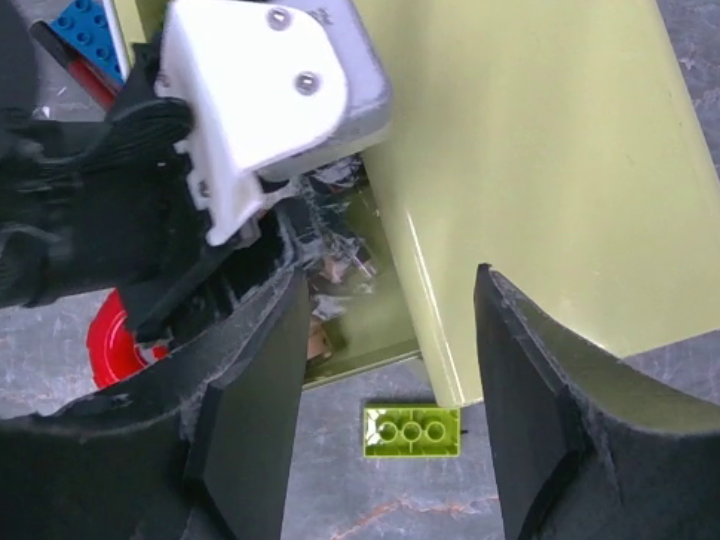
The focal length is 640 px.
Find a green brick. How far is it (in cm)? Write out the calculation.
Location: (407, 430)
Opposite edges: (364, 431), (459, 431)
Size in the image = 459 - 364 = 95 px
Real size ≈ 6.4 cm
Distance = focal length · real size / size in the image = 640 · 6.4 / 95 = 43.1 cm
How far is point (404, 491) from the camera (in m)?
0.438
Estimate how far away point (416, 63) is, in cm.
28.8
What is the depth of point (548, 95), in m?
0.283
